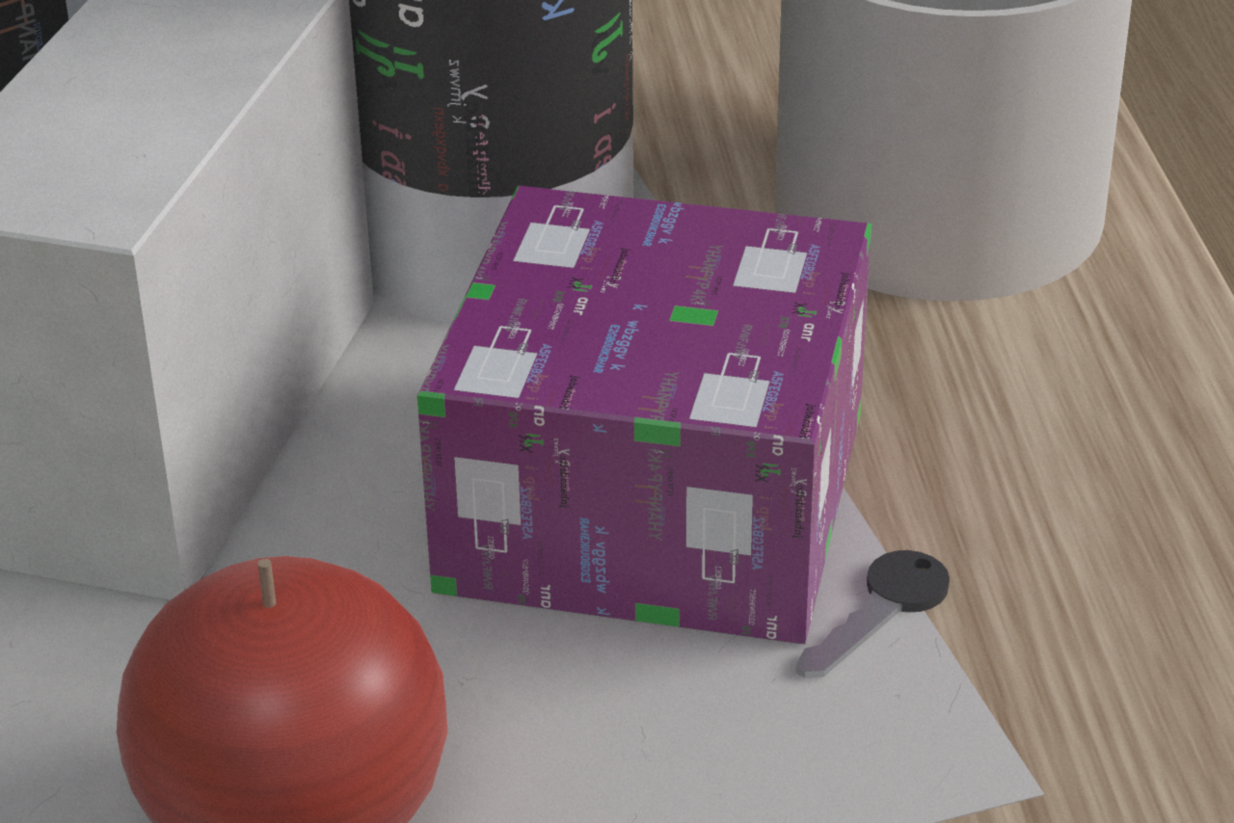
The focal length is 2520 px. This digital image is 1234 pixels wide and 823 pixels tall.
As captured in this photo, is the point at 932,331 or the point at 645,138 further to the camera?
the point at 645,138

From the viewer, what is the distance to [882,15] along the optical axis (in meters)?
0.627

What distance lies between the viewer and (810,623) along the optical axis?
1.853ft

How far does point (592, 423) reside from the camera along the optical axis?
0.536m

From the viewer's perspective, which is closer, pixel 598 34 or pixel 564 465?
pixel 564 465

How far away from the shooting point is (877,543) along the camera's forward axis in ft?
1.933

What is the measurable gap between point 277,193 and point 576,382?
3.76 inches

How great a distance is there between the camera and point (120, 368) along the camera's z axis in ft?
1.761

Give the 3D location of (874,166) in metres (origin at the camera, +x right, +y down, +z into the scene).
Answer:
(0.067, -0.064, 0.653)

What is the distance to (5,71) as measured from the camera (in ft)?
2.097

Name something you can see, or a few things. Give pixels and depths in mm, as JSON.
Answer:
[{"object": "box", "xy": [647, 412], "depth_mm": 535}]

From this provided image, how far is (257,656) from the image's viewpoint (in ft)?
1.553

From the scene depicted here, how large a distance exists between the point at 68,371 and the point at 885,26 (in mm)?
222

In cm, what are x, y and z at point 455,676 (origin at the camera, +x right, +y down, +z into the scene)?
(-3.6, 5.8, 55.4)

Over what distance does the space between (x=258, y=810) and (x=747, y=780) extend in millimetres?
110

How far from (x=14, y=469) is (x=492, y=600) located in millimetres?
111

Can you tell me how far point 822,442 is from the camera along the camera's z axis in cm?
54.3

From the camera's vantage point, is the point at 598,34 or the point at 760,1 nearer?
the point at 598,34
